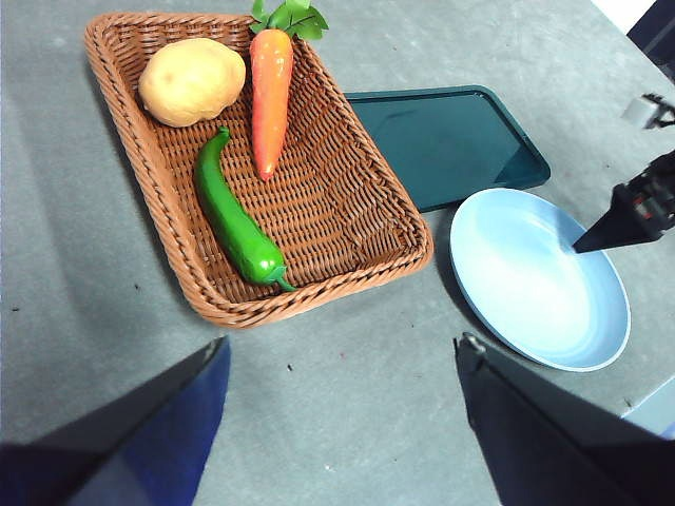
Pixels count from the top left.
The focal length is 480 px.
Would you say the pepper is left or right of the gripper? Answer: Left
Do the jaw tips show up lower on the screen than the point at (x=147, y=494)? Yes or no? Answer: No
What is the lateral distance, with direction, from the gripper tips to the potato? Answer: Left by 12.3 cm
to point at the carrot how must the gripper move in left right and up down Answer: Left by 6.5 cm; up by 5.9 cm
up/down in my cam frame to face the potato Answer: Up
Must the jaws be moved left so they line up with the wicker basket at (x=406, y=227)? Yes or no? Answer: No
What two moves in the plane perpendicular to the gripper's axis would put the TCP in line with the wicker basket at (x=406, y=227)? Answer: Right by 4.9 cm; down by 4.4 cm
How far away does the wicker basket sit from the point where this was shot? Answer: 38.8 cm
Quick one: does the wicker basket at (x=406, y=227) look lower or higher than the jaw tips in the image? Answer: Higher
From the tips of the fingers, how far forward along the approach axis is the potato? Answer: 29.7 cm
